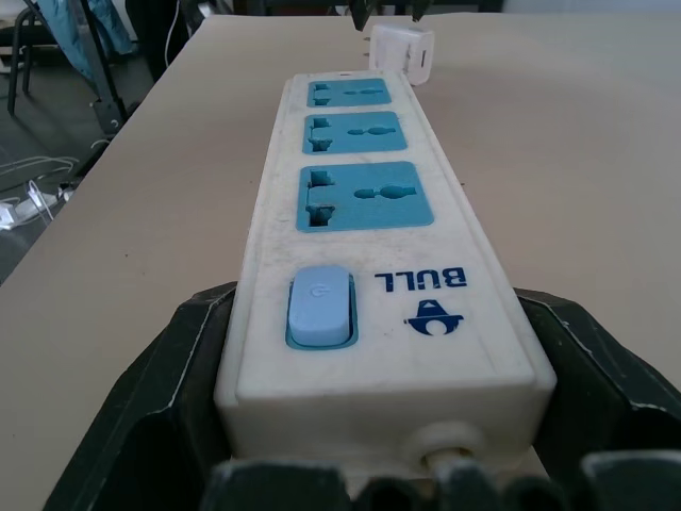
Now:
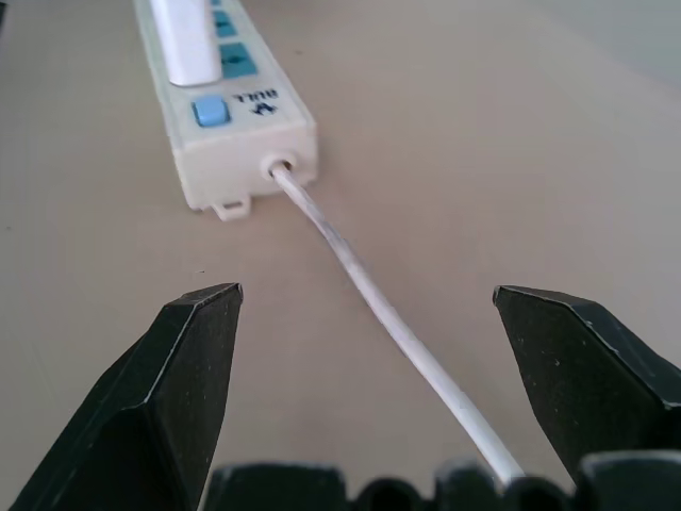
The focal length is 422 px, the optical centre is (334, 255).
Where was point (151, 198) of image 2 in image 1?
hidden
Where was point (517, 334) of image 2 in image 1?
on the gripper
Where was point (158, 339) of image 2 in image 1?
on the gripper
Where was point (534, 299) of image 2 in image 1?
on the gripper
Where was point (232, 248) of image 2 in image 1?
out of view
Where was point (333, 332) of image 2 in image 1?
out of view
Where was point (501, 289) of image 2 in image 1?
on the gripper
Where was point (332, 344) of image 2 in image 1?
out of view
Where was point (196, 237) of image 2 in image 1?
out of view
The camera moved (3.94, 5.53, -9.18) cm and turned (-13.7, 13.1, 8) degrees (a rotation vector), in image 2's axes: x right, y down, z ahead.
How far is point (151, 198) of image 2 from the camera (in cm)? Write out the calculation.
Same point in image 1: hidden, so can't triangulate
Estimated depth: about 19.6 cm
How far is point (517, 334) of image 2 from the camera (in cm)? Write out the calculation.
Same point in image 1: it moves with the camera, so can't triangulate
Estimated depth: about 9.4 cm
